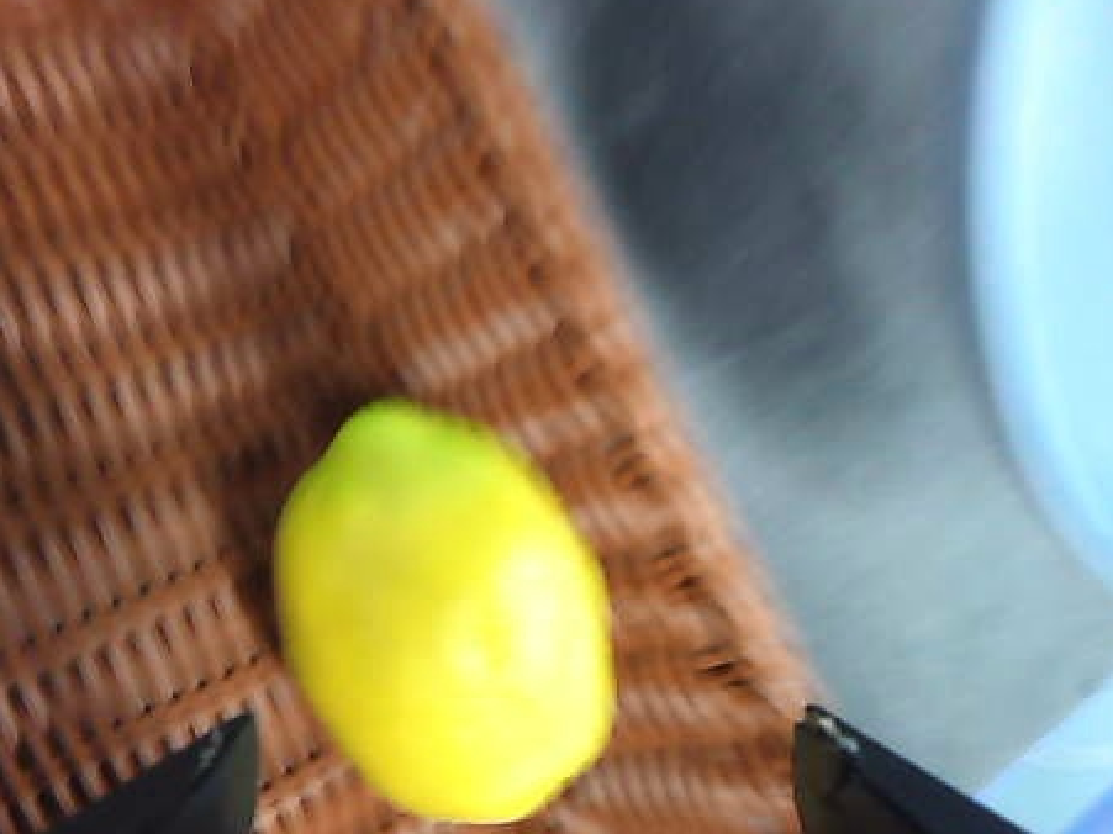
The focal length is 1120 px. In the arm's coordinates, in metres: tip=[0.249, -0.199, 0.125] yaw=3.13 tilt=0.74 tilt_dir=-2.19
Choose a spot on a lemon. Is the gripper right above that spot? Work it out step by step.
Lemon: pixel (442, 613)
Going straight down, the gripper lands at: (359, 759)
Offset right in the image ~ 0.009 m
Offset up in the image ~ 0.023 m
Image right, in the arm's axes = (cos(yaw), sin(yaw)) = (cos(3.13), sin(3.13)) = (-1.000, 0.012)
Image up, in the arm's axes = (-sin(yaw), cos(yaw)) = (-0.012, -1.000)
Move = offset right * image right + offset up * image up = 0.009 * (-1.000, 0.012) + 0.023 * (-0.012, -1.000) = (-0.009, -0.023) m
Target = tip + move = (0.249, -0.199) + (-0.009, -0.023) = (0.240, -0.222) m
Length of the move = sqrt((-0.009)**2 + (-0.023)**2) = 0.025 m
Lined up (within 0.02 m)? 0.025 >= 0.02, so no
